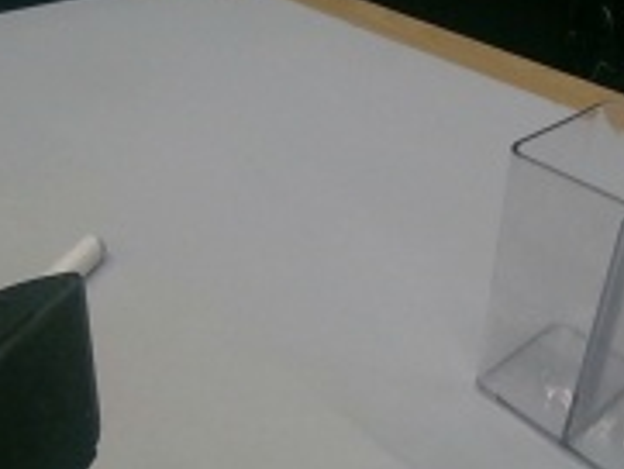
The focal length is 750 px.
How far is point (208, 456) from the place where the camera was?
256mm

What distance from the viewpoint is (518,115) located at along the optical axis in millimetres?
487

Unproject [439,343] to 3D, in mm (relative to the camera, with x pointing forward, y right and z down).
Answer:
(304, 53, 45)

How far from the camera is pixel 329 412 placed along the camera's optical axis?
0.897 feet

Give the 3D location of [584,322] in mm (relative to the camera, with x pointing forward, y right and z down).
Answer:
(229, 86, 28)

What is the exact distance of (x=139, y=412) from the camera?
273 mm

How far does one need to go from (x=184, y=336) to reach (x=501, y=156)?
0.23 m

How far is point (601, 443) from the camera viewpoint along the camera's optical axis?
0.797ft

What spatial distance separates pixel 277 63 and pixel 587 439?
38.9 centimetres

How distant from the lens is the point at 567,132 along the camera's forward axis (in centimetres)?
24.7

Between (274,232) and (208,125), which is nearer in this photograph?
(274,232)

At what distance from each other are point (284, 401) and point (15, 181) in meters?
0.22

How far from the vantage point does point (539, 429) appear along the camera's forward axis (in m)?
0.27

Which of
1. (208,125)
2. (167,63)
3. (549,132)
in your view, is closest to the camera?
(549,132)

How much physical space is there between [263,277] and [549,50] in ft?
5.14

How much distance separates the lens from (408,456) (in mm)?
256

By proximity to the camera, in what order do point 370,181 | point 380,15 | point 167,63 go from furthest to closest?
1. point 380,15
2. point 167,63
3. point 370,181

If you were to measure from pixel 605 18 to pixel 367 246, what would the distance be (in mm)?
1854

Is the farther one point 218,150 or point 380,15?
point 380,15

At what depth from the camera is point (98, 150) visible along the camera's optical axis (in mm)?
446

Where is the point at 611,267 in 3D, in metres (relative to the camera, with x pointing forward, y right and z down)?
(0.209, 0.086, 0.009)

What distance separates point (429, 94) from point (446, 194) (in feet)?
0.44

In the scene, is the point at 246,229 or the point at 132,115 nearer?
the point at 246,229
